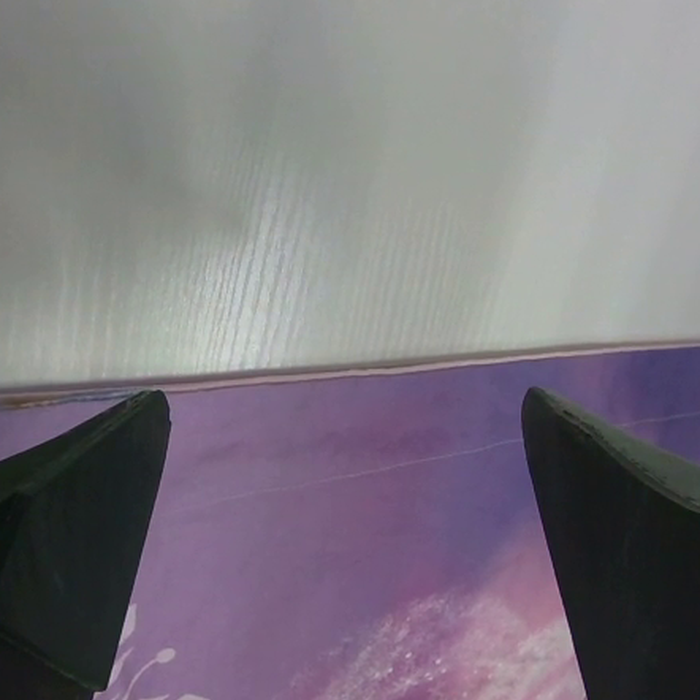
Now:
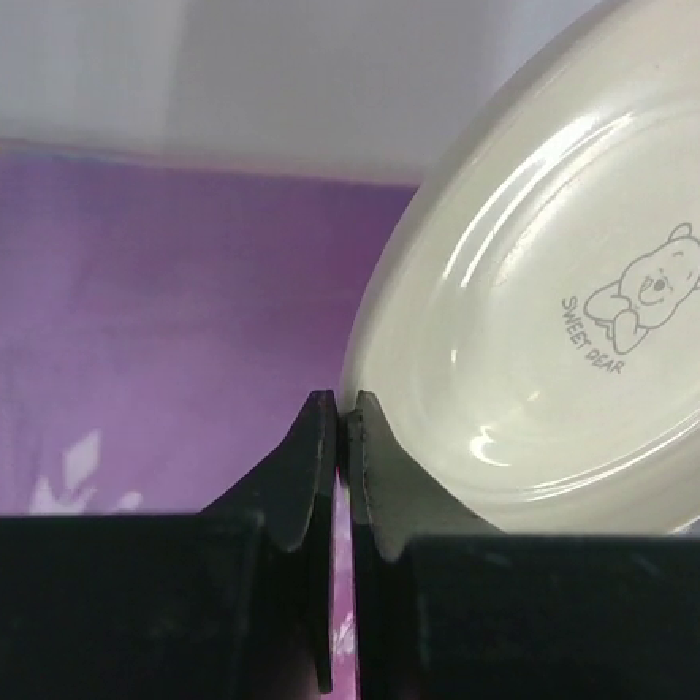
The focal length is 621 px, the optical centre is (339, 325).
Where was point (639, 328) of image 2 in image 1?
hidden
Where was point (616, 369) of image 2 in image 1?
hidden
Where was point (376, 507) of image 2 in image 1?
on the gripper
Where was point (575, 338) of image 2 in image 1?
hidden
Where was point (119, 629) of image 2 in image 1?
on the gripper
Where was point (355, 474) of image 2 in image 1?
on the gripper
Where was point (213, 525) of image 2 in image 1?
on the gripper
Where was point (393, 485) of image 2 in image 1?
on the gripper
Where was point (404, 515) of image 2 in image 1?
on the gripper
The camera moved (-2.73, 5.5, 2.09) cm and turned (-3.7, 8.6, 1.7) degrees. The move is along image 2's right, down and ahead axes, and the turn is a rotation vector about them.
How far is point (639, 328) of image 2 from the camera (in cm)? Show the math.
In image 1: hidden, so can't triangulate
Estimated depth ≈ 18.4 cm
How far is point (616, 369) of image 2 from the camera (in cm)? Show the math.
In image 1: hidden, so can't triangulate
Estimated depth ≈ 19.0 cm
